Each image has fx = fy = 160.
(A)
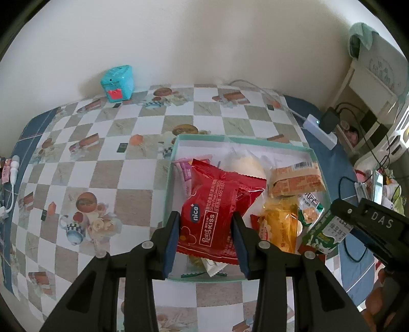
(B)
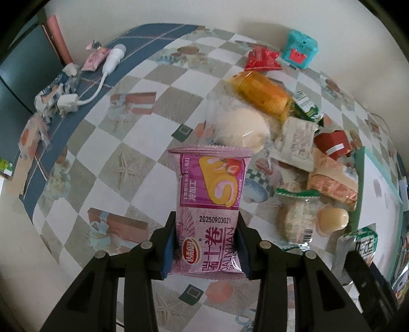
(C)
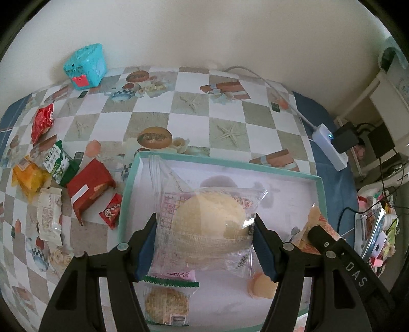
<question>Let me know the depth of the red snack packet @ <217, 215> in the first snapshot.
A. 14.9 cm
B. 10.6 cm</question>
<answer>B</answer>
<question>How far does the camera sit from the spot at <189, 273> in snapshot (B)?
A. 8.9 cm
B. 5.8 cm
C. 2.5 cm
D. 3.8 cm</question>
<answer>A</answer>
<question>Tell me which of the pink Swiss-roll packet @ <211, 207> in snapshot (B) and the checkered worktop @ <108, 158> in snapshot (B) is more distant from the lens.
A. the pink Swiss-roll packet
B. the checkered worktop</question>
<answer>B</answer>
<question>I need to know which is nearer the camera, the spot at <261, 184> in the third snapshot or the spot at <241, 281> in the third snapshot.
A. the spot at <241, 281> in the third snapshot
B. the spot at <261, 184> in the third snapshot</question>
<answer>A</answer>
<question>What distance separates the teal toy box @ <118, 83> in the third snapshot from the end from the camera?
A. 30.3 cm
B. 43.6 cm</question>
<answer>A</answer>
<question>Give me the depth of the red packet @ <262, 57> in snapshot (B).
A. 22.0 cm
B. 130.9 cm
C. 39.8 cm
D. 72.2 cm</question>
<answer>A</answer>
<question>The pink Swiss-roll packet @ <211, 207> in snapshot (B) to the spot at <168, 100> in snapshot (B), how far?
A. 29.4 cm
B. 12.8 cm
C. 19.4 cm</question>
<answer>C</answer>
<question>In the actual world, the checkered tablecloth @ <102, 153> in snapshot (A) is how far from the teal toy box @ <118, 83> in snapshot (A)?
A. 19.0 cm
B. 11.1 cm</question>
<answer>A</answer>
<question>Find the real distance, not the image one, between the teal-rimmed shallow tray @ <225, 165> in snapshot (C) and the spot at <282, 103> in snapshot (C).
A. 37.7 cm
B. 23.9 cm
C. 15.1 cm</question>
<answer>B</answer>
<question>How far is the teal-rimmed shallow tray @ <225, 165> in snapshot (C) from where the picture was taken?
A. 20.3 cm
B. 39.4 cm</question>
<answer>A</answer>
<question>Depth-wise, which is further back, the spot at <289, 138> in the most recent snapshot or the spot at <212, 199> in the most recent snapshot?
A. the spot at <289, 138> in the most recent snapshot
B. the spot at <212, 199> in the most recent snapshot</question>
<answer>A</answer>
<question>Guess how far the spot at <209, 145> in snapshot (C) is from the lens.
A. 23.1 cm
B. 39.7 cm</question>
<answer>A</answer>
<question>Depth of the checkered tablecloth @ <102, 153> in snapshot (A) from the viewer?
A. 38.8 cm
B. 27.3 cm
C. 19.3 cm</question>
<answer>B</answer>
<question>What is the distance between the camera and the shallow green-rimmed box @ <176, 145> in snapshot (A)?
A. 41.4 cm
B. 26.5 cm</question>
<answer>B</answer>
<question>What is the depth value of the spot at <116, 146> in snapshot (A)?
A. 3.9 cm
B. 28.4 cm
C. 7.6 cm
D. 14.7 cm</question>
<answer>B</answer>
